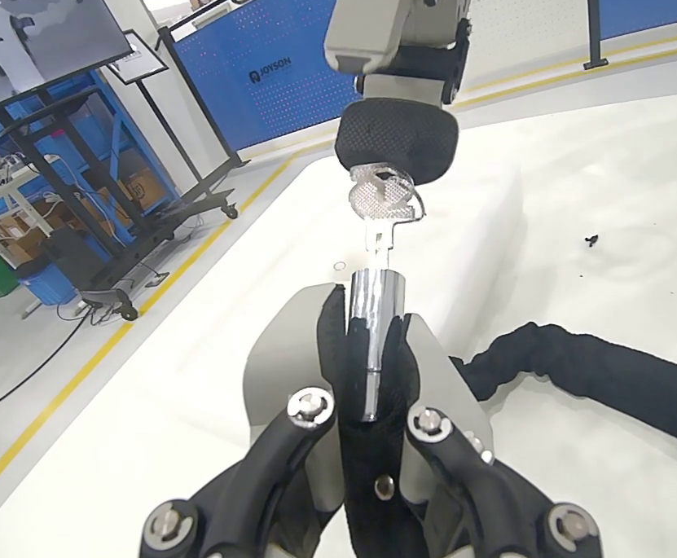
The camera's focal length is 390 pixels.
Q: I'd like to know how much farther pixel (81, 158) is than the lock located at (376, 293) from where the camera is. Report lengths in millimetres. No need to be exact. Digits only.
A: 2301
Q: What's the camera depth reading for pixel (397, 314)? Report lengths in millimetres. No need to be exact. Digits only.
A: 125
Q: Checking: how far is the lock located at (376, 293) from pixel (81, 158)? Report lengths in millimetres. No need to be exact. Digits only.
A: 2840
